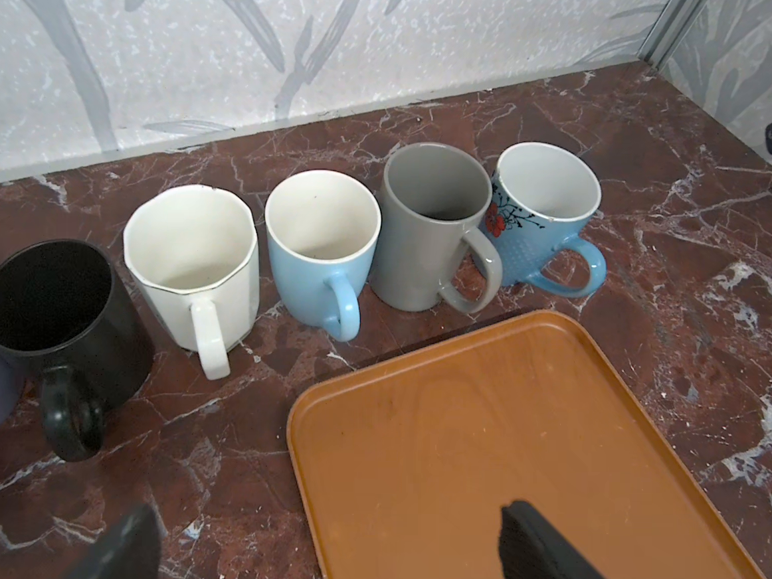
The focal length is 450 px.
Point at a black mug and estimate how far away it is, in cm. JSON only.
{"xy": [61, 312], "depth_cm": 34.1}
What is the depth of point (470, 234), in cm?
31.7
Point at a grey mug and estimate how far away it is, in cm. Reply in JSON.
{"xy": [426, 229], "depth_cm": 31.4}
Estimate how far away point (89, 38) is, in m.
0.43
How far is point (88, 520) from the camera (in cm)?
29.6
